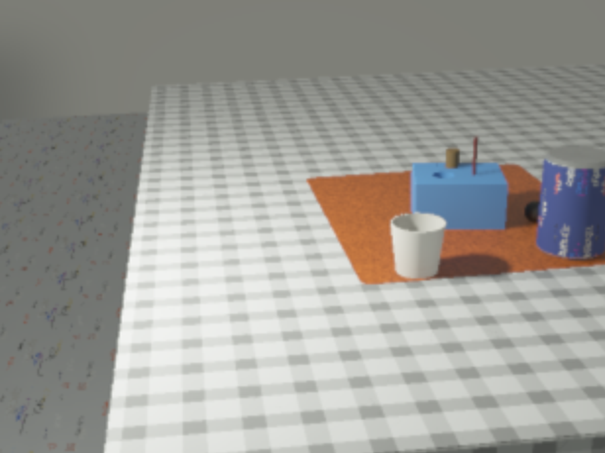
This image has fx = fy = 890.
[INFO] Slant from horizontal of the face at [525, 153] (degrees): 0
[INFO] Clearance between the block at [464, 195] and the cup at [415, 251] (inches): 3.7
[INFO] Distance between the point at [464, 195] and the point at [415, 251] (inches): 6.4
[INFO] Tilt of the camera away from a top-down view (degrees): 69
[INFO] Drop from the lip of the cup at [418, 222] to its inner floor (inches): 1.8
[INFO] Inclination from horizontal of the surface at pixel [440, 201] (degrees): 90
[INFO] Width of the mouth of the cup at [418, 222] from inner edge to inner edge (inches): 2.1
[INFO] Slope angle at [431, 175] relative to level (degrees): 3
